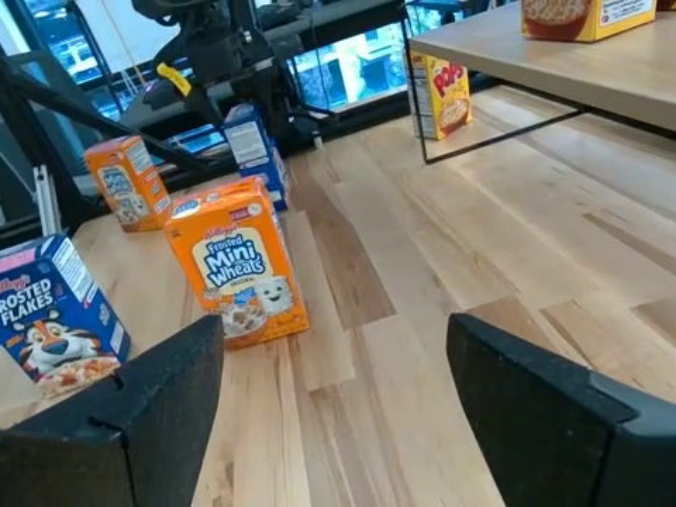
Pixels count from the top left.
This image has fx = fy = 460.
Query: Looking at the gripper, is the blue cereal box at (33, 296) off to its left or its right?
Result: Left
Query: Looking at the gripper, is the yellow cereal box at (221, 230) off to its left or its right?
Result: Left
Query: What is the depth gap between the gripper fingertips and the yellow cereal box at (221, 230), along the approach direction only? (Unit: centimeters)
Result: About 20.6 cm
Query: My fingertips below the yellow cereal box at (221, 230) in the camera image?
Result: Yes
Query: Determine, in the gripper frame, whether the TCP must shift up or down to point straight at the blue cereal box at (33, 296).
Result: Down
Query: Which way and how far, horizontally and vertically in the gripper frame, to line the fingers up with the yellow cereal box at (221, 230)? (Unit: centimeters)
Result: Left: 6.4 cm, then down: 4.0 cm
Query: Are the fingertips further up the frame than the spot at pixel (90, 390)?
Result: Yes
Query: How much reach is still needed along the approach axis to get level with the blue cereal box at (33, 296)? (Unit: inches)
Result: About 8.3 in
